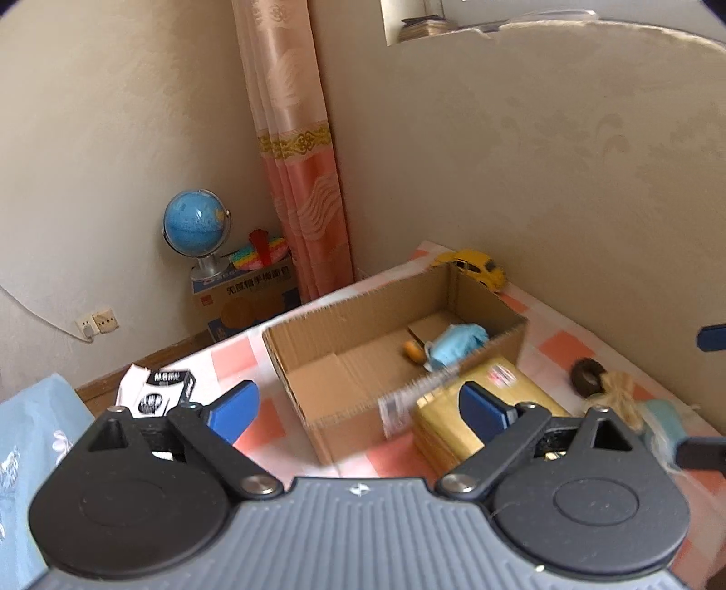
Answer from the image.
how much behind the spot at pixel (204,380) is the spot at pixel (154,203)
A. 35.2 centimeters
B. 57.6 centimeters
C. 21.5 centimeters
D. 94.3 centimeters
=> B. 57.6 centimeters
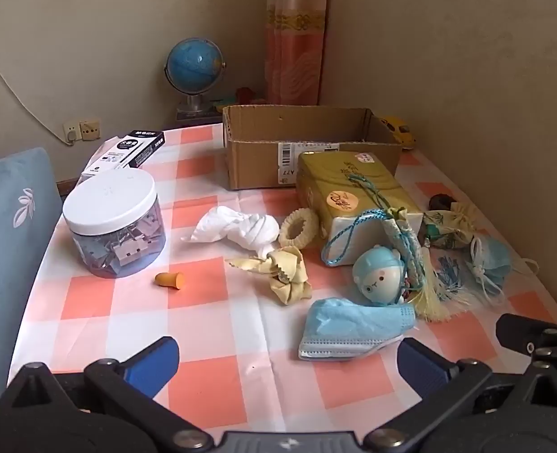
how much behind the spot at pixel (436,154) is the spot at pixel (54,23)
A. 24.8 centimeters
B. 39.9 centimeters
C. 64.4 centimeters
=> B. 39.9 centimeters
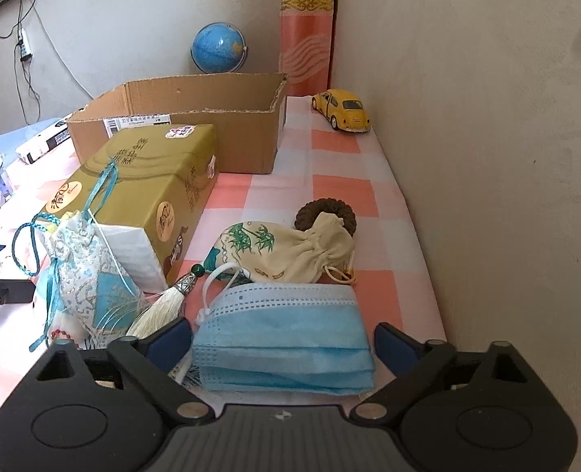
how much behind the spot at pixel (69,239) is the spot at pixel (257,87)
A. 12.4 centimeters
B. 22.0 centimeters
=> B. 22.0 centimeters
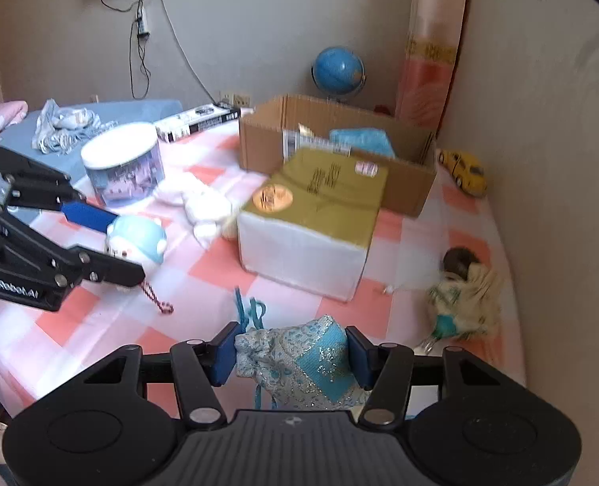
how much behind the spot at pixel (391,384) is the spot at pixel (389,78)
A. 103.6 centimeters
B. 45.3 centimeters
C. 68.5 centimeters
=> A. 103.6 centimeters
